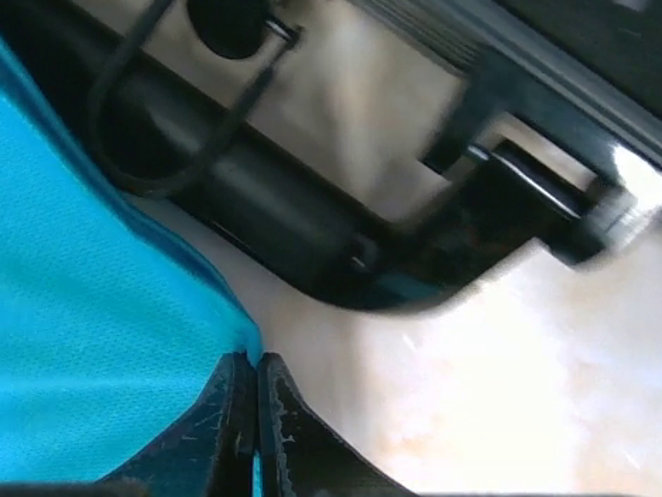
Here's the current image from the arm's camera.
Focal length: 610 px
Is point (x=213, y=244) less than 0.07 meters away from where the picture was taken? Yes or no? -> No.
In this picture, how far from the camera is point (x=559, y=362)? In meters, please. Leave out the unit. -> 0.153
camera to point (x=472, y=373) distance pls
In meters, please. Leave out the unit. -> 0.154
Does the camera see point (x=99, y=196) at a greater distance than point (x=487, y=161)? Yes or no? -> Yes.
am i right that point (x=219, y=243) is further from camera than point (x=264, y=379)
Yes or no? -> Yes.
